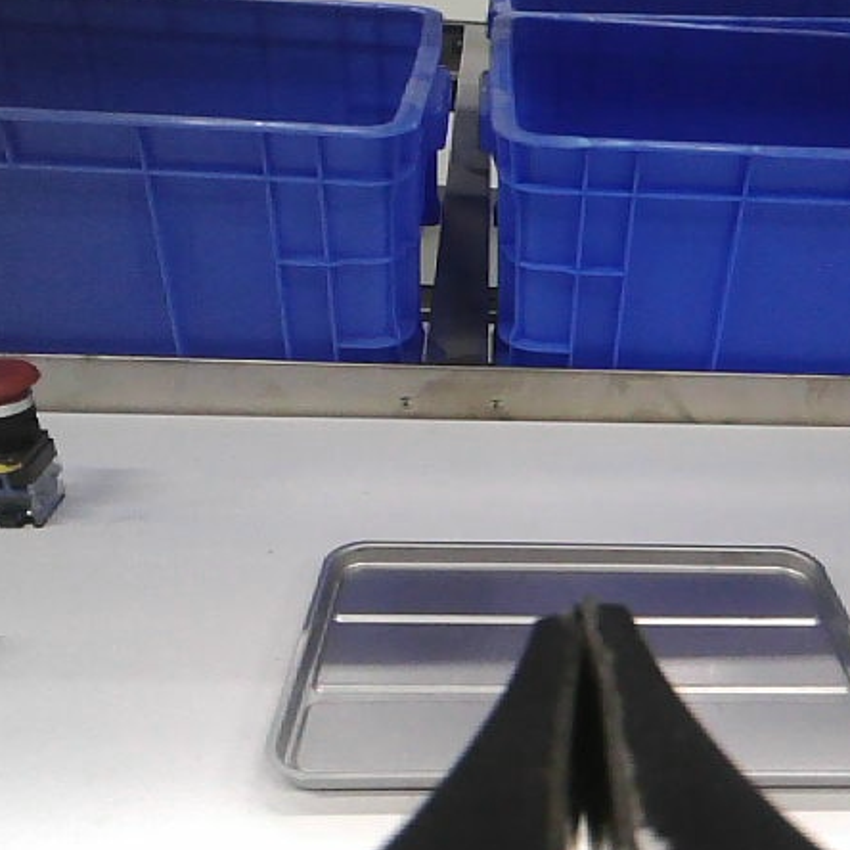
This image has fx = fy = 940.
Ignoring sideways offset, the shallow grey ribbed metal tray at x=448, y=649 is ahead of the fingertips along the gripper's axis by 241 mm.
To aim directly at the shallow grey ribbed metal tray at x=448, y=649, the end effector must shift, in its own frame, down.
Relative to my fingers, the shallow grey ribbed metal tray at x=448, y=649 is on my left.
